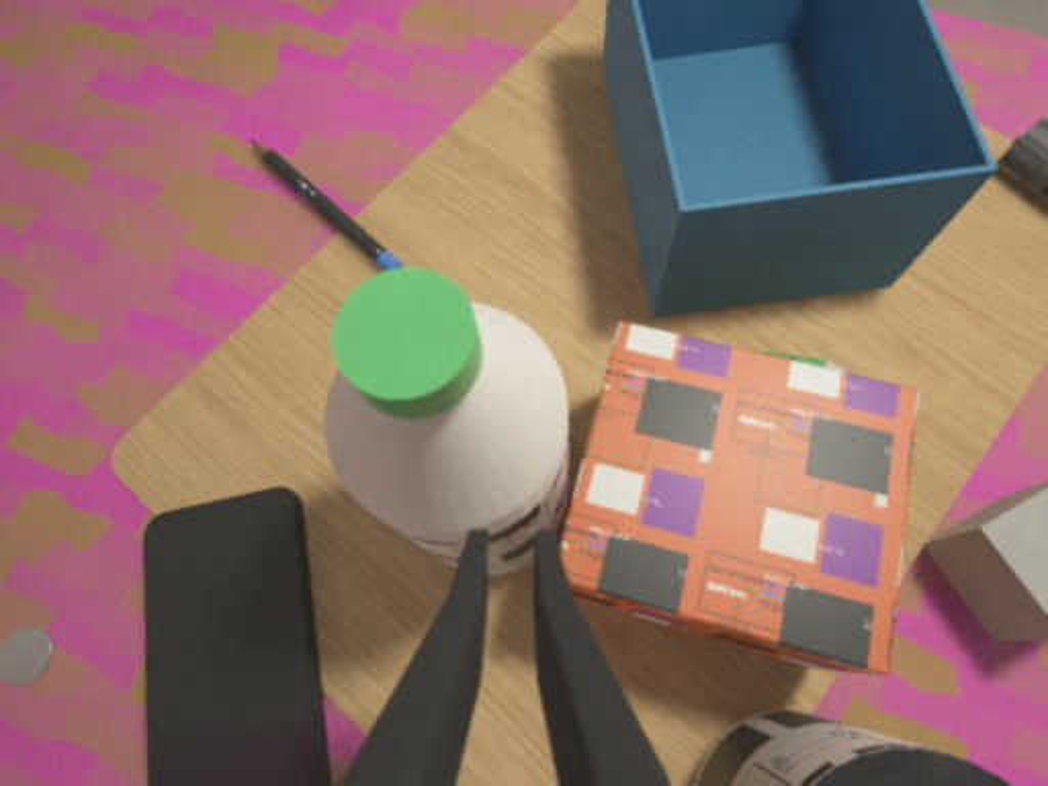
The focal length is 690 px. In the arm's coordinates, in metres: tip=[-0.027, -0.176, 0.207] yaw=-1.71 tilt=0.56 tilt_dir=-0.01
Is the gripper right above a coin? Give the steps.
Coin: at (25, 656)
Going straight down, the gripper lands at: (535, 601)
Gap right in the image ≈ -0.212 m
Gap up in the image ≈ -0.024 m
Image right, in the arm's axes = (cos(yaw), sin(yaw)) = (cos(-1.71), sin(-1.71)) = (-0.139, -0.990)
Image up, in the arm's axes = (-sin(yaw), cos(yaw)) = (0.990, -0.139)
Move = gap right × image right + gap up × image up = -0.212 × (-0.139, -0.990) + (-0.024) × (0.990, -0.139) = (0.006, 0.213) m
New position = tip + move = (-0.027, -0.176) + (0.006, 0.213) = (-0.021, 0.037) m
Length of the move = √(0.006² + 0.213²) = 0.213 m
Lined up (within 0.02 m)? 0.213 ≥ 0.02, so no
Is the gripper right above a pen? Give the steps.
Pen: at (328, 209)
Going straight down, the gripper lands at: (535, 601)
Gap right in the image ≈ -0.105 m
Gap up in the image ≈ 0.187 m
Image right, in the arm's axes = (cos(yaw), sin(yaw)) = (cos(-1.71), sin(-1.71)) = (-0.139, -0.990)
Image up, in the arm's axes = (-sin(yaw), cos(yaw)) = (0.990, -0.139)
Move = gap right × image right + gap up × image up = -0.105 × (-0.139, -0.990) + 0.187 × (0.990, -0.139) = (0.200, 0.078) m
New position = tip + move = (-0.027, -0.176) + (0.200, 0.078) = (0.173, -0.098) m
Length of the move = √(0.200² + 0.078²) = 0.215 m
Lined up (within 0.02 m)? 0.215 ≥ 0.02, so no
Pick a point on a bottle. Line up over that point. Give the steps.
Bottle: at (459, 447)
Going straight down, the gripper lands at: (535, 601)
Gap right in the image ≈ -0.012 m
Gap up in the image ≈ 0.028 m
Image right, in the arm's axes = (cos(yaw), sin(yaw)) = (cos(-1.71), sin(-1.71)) = (-0.139, -0.990)
Image up, in the arm's axes = (-sin(yaw), cos(yaw)) = (0.990, -0.139)
Move = gap right × image right + gap up × image up = -0.012 × (-0.139, -0.990) + 0.028 × (0.990, -0.139) = (0.029, 0.008) m
New position = tip + move = (-0.027, -0.176) + (0.029, 0.008) = (0.002, -0.168) m
Length of the move = √(0.029² + 0.008²) = 0.030 m
Lined up already (within 0.02 m)? 0.030 ≥ 0.02, so no
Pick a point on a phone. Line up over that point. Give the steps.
Phone: at (232, 645)
Going straight down, the gripper lands at: (535, 601)
Gap right in the image ≈ -0.121 m
Gap up in the image ≈ -0.018 m
Image right, in the arm's axes = (cos(yaw), sin(yaw)) = (cos(-1.71), sin(-1.71)) = (-0.139, -0.990)
Image up, in the arm's axes = (-sin(yaw), cos(yaw)) = (0.990, -0.139)
Move = gap right × image right + gap up × image up = -0.121 × (-0.139, -0.990) + (-0.018) × (0.990, -0.139) = (-0.001, 0.122) m
New position = tip + move = (-0.027, -0.176) + (-0.001, 0.122) = (-0.028, -0.054) m
Length of the move = √((-0.001)² + 0.122²) = 0.122 m
Lined up already (within 0.02 m)? 0.122 ≥ 0.02, so no
